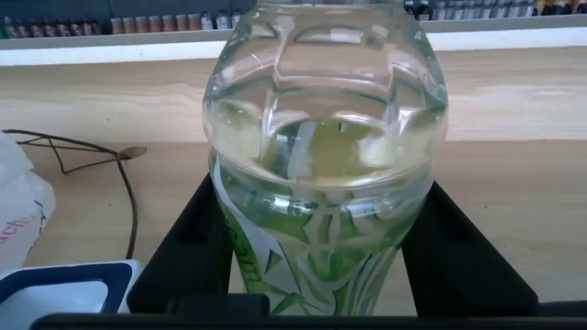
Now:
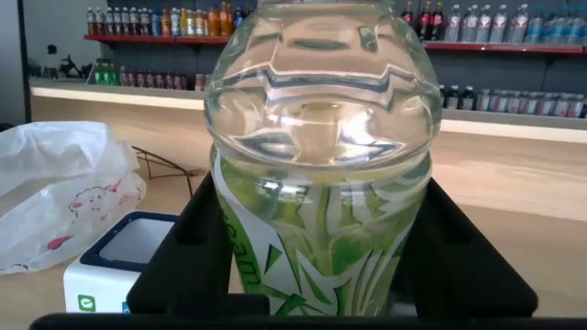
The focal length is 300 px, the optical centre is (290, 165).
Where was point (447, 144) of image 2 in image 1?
[460, 68]
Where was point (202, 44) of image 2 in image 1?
out of view
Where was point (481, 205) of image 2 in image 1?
[497, 139]
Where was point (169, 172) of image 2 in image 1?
[92, 160]
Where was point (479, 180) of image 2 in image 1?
[497, 109]
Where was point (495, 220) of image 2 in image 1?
[520, 156]
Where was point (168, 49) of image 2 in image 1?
out of view
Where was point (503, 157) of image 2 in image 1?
[529, 76]
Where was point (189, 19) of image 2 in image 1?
out of view
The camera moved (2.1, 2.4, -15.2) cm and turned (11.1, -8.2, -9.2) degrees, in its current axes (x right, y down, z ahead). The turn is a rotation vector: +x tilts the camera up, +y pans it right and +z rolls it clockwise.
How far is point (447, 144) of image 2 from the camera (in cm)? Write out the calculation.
In image 1: (460, 68)
Lens distortion: small
With the camera's turn undone = (460, 68) rotated by (-11.1, 8.2, 9.2) degrees = (524, 156)
Parallax in x = 524 - 447 = 77 px
Pixels from centre = 524 - 290 = 234 px
Depth = (focal length * move right - pixels from centre * move ahead) / parallax = (300 * 2.1 - 234 * (-15.2)) / 77 = (630 - (-3556.8)) / 77 = 4186.8 / 77 = 54.4 cm
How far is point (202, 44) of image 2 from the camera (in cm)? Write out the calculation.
In image 1: out of view, so can't triangulate
Depth ~ 200.9 cm
